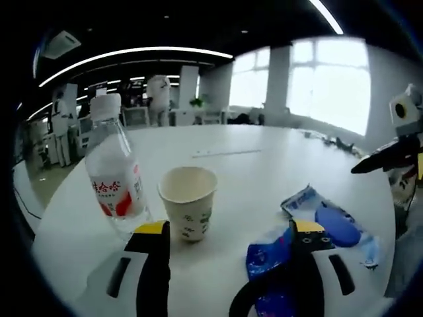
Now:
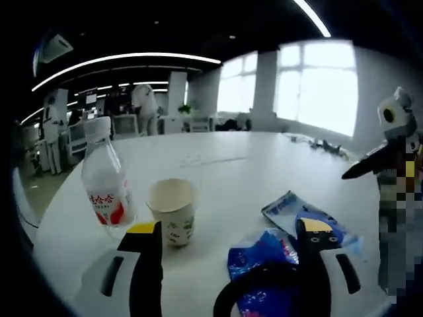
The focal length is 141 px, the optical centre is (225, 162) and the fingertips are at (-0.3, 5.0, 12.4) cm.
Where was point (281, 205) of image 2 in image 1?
[301, 199]
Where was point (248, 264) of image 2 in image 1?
[268, 262]
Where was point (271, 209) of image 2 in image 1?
[291, 203]
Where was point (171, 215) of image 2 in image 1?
[187, 207]
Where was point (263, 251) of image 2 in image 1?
[283, 249]
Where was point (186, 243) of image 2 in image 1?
[200, 238]
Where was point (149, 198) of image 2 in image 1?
[162, 187]
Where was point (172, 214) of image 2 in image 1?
[188, 205]
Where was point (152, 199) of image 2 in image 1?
[165, 188]
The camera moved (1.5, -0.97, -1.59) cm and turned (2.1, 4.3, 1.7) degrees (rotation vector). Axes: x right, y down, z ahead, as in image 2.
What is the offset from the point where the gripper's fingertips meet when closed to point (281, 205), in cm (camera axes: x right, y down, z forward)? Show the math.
Match in image 1: (301, 199)
Lens distortion: too large to triangulate
Depth by eye ~ 25.6 cm
Right of the camera ~ 11.2 cm
Down from the camera ~ 8.6 cm
Offset = (right, down, depth) - fingertips = (11.2, 8.6, 25.6) - (-0.3, 5.0, 12.4) = (11.5, 3.6, 13.2) cm
Between the fingers? no
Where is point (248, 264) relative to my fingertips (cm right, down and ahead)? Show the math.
Match in image 1: (268, 262)
Lens distortion: too large to triangulate
Depth by eye ~ 13.9 cm
Right of the camera ~ 2.8 cm
Down from the camera ~ 12.6 cm
Offset = (right, down, depth) - fingertips = (2.8, 12.6, 13.9) - (-0.3, 5.0, 12.4) = (3.1, 7.6, 1.5) cm
Between the fingers? no
